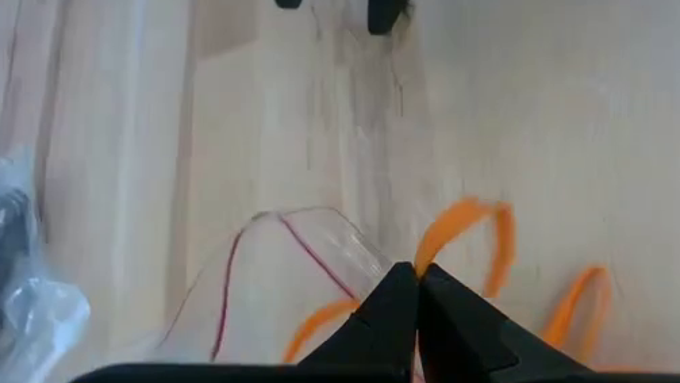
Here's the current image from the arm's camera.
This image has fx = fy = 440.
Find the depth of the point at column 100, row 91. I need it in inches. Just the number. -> 11.5
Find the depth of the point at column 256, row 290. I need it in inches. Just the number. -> 8.0
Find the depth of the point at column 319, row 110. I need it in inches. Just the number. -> 8.5
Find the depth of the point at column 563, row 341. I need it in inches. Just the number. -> 5.7
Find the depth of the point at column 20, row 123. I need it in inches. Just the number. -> 12.6
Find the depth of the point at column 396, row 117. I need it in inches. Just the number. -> 7.7
